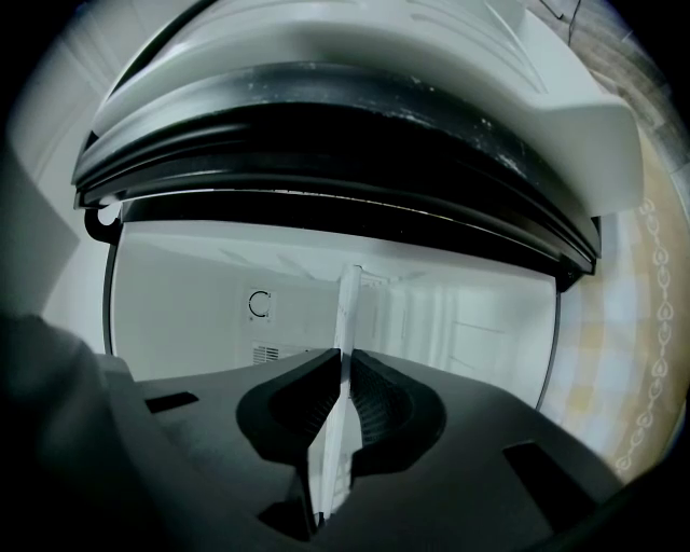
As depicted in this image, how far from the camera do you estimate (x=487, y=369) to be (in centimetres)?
18.2

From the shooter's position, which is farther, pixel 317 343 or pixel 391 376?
pixel 317 343

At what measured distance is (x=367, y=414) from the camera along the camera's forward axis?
0.084m

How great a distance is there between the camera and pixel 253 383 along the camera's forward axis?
58 millimetres

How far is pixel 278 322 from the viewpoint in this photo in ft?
0.912

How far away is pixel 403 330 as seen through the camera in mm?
299

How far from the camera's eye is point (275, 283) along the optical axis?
0.272 m

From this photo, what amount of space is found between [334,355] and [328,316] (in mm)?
197

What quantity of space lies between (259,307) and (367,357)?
24.3 centimetres

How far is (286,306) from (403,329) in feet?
0.742

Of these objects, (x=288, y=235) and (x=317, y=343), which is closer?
(x=288, y=235)

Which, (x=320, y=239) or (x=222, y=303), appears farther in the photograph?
(x=222, y=303)

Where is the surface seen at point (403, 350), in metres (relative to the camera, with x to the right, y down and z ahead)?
(0.115, 0.156, 0.301)

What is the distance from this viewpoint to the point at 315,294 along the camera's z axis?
0.286 m

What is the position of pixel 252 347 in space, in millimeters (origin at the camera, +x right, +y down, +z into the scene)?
(-176, 139, 265)

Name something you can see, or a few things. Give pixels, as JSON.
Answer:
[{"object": "shelf", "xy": [342, 367]}]

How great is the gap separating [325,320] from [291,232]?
23.1cm

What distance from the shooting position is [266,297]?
0.272 m
